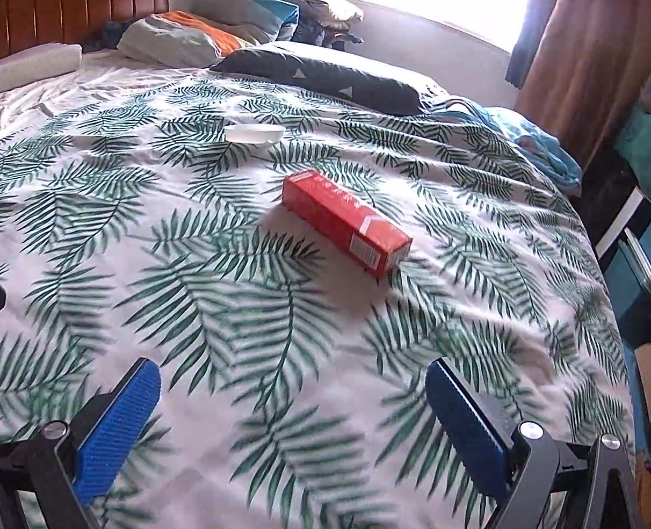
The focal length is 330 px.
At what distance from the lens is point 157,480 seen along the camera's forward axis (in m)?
0.130

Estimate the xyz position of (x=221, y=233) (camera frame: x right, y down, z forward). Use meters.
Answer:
(-0.094, -0.029, 0.290)

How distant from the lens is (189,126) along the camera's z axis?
0.449 m

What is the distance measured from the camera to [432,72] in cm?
162.0

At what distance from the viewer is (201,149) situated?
1.259 ft

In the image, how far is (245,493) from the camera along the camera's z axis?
0.460ft

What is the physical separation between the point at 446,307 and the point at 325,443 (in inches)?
6.54

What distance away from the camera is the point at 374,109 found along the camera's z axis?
0.754 meters

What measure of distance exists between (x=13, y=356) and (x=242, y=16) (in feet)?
4.445

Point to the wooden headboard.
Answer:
(26, 4)

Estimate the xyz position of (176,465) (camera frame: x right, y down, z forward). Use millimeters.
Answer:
(-77, 108, 141)

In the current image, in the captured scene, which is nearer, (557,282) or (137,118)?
(557,282)

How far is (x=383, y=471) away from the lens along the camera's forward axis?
167mm

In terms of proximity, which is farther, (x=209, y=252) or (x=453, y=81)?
(x=453, y=81)

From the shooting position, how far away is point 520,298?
1.064 feet

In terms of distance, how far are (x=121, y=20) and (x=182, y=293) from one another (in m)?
1.733

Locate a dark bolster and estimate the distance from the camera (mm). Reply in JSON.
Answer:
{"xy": [326, 73], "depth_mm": 792}

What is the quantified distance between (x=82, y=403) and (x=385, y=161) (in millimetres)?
467

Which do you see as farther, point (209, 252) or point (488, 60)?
point (488, 60)
